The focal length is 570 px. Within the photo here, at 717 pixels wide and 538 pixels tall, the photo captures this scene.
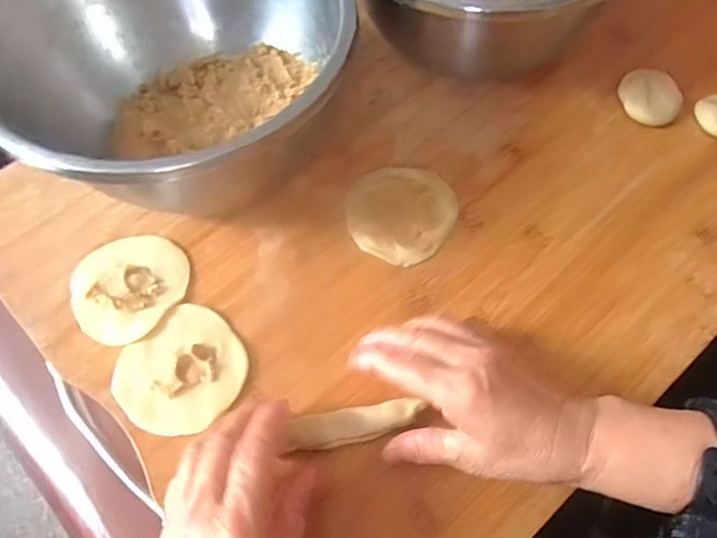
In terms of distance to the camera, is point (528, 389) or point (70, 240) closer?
point (528, 389)

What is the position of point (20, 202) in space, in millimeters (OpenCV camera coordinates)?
(-234, -43, 457)

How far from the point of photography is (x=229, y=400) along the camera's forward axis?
1.212 ft

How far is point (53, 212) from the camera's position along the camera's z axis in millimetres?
452

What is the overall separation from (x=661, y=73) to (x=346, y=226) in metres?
0.281

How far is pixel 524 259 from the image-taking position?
1.289 ft

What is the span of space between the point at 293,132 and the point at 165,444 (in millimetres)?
215

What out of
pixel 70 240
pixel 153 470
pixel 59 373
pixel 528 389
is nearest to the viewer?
pixel 528 389

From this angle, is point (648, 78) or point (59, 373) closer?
point (59, 373)

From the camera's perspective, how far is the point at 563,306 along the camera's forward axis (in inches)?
14.73

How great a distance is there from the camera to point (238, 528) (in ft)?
0.871

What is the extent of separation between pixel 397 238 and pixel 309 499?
0.185 meters

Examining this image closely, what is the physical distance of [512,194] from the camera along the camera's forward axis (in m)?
0.419

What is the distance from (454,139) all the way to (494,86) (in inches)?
2.62

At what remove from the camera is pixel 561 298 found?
1.236 feet

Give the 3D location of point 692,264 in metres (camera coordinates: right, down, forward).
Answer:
(0.241, -0.004, 0.377)

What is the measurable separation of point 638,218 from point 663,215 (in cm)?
2.0

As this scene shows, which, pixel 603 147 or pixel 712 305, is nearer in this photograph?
pixel 712 305

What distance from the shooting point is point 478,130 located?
0.450m

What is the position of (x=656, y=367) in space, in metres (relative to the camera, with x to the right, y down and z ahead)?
(0.196, 0.064, 0.341)

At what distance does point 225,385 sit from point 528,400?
19.5cm

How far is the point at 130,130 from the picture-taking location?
45.1 centimetres

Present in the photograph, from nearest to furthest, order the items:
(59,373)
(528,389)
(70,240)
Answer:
(528,389) → (59,373) → (70,240)
